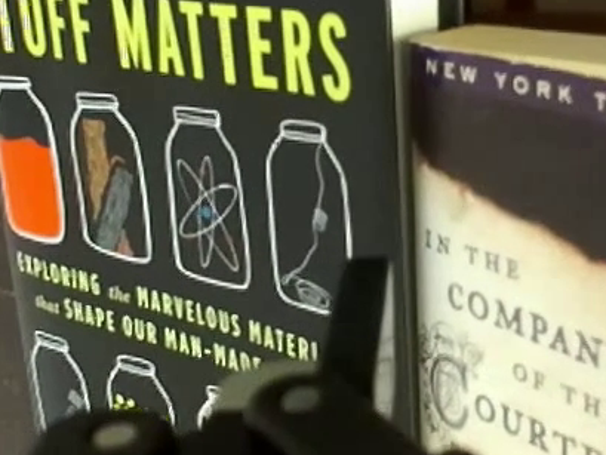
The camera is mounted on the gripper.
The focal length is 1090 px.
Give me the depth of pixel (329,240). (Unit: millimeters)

About 240 millimetres.

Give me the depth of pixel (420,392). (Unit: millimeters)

About 238 millimetres.

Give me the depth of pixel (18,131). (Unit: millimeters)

About 309 millimetres.

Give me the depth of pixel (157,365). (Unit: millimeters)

About 298 millimetres.

